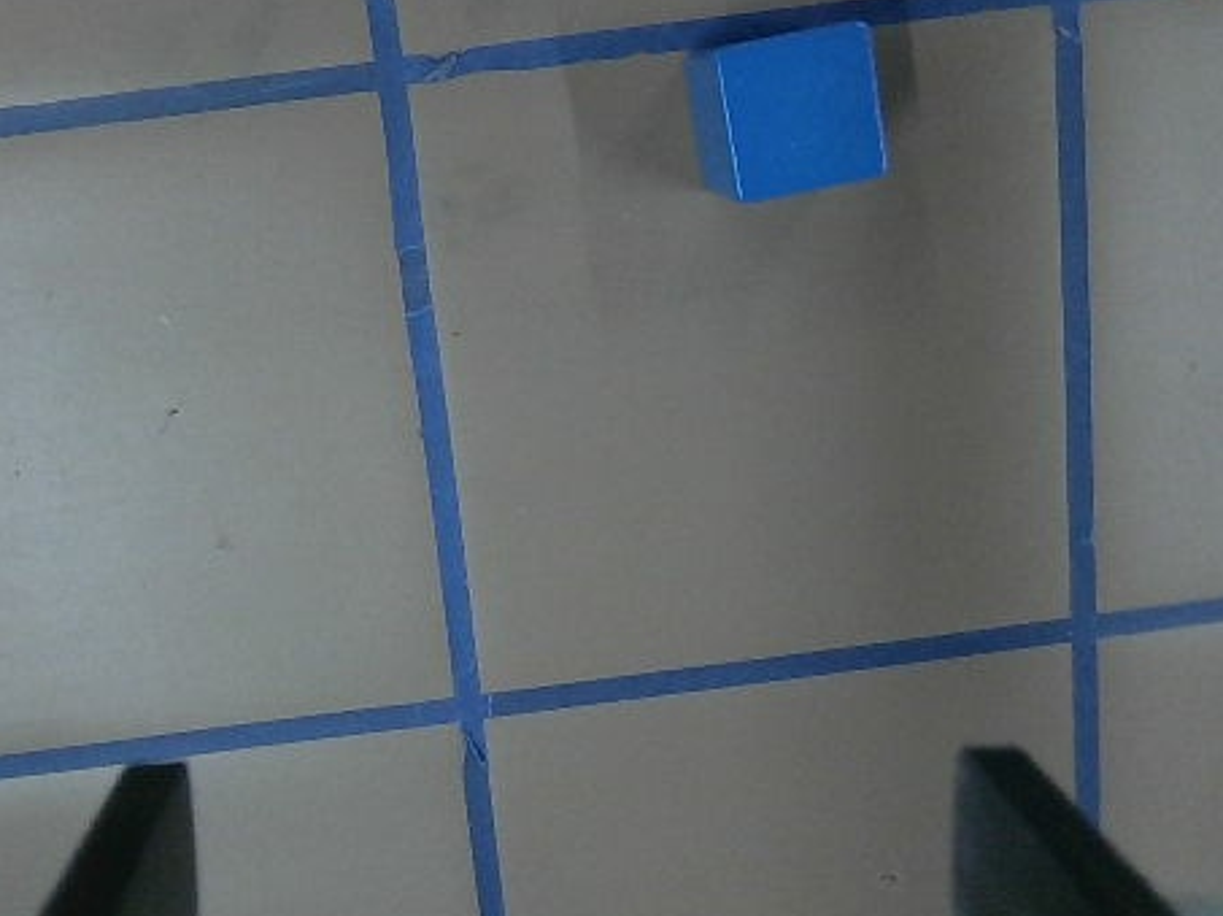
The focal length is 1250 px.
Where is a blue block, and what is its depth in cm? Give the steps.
Pixel: (786, 106)
Edge pixels: (697, 132), (877, 97)
Span in the image = √((877 − 697)² + (132 − 97)²) = 183 px
True span ≈ 5.9 cm
Distance = focal length × true span ÷ span in the image = 1250 × 5.9 ÷ 183 = 40.3 cm
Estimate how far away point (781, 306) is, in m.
0.455
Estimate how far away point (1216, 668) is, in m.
0.490
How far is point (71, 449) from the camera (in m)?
0.457
